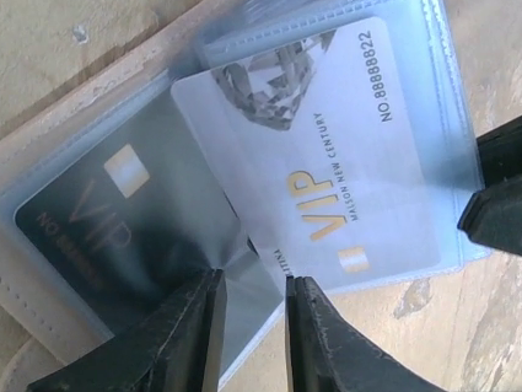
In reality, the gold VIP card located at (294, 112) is 2in wide.
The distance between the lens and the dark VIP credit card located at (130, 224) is 5in.
